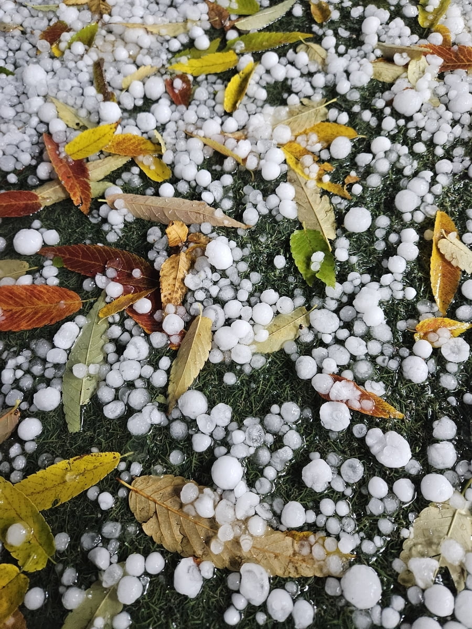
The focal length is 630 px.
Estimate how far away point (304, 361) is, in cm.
28.1
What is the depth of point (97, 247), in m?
0.304
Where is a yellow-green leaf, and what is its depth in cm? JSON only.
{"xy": [66, 478], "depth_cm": 26.9}
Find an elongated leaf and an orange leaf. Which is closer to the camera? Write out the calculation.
Elongated leaf: at (204, 530), depth ≈ 26.1 cm
Orange leaf: at (442, 267), depth ≈ 29.7 cm
Depths: 26.1 < 29.7
Closer to the camera: elongated leaf
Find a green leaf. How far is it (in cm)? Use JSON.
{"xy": [86, 356], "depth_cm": 29.0}
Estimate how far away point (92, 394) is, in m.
0.286
